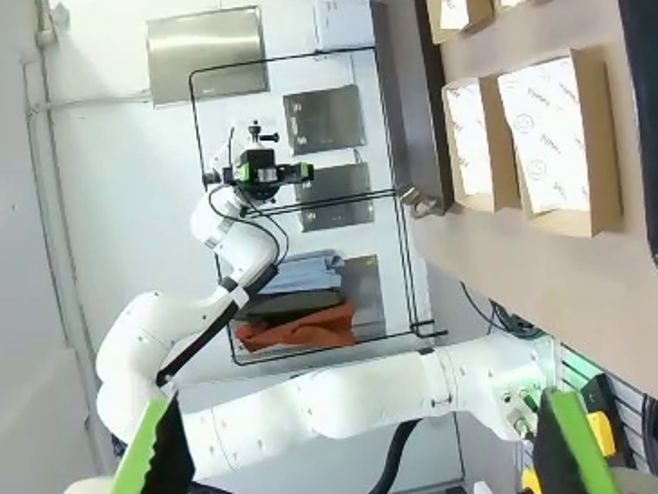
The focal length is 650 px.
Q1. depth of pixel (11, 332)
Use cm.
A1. It's roughly 333.1cm from the lens.

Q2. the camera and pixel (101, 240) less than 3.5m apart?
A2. no

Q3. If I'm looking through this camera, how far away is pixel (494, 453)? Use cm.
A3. I'd estimate 369.6cm.

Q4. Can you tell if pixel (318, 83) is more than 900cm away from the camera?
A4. no

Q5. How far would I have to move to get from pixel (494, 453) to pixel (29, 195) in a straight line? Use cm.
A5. Approximately 329.7cm.

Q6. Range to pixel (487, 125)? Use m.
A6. 0.643m, roughly.

